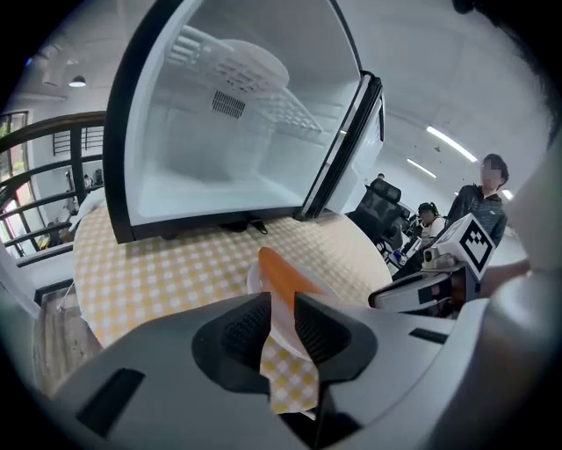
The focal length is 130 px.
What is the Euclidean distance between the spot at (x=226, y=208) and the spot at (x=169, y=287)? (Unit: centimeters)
I get 13.8 centimeters.
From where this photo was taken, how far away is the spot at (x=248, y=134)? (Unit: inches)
About 13.6 inches.
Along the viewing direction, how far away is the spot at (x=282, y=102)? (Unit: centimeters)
It's 21.9 centimeters away.
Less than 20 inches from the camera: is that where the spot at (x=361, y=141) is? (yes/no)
yes
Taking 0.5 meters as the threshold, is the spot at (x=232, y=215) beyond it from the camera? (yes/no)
no
